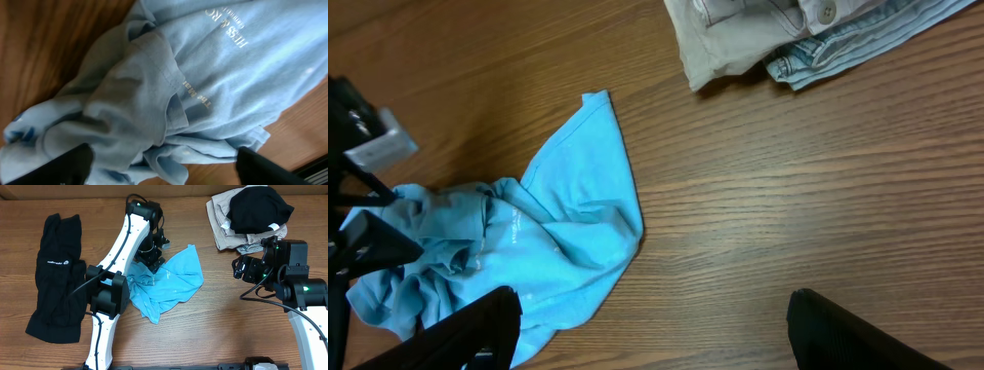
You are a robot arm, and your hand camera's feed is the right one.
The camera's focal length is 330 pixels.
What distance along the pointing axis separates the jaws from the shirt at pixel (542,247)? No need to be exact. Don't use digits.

Twenty-one centimetres.

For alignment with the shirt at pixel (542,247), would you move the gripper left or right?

Left.

